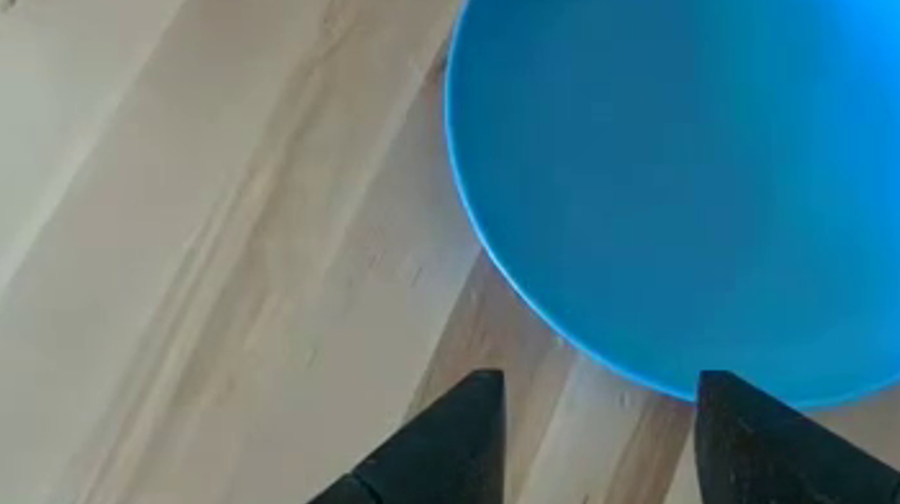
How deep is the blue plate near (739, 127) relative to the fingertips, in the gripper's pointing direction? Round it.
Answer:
20 cm from the fingertips.
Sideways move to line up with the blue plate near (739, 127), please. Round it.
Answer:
6 cm right or so.
